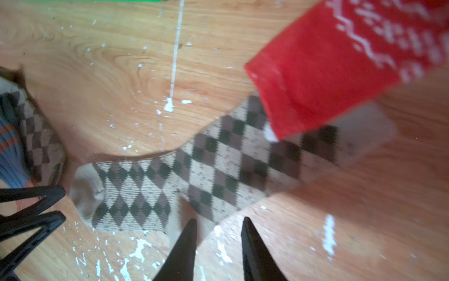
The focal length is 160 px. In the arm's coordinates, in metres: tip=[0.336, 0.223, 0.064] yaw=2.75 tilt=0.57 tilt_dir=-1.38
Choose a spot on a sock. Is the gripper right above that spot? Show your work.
Sock: at (228, 169)
Spot straight below the gripper: (239, 197)
Error right in the image ≈ -0.011 m
Error up in the image ≈ 0.024 m
Image right, in the arm's axes = (cos(yaw), sin(yaw)) = (cos(2.75), sin(2.75)) = (-0.924, 0.382)
Image up, in the arm's axes = (-sin(yaw), cos(yaw)) = (-0.382, -0.924)
Move = error right × image right + error up × image up = -0.011 × (-0.924, 0.382) + 0.024 × (-0.382, -0.924) = (0.001, -0.026) m
New position = tip + move = (0.336, 0.223) + (0.001, -0.026) = (0.337, 0.197) m
Distance to move = √(0.001² + (-0.026)²) = 0.026 m
Lined up (within 0.02 m)? 0.026 ≥ 0.02, so no
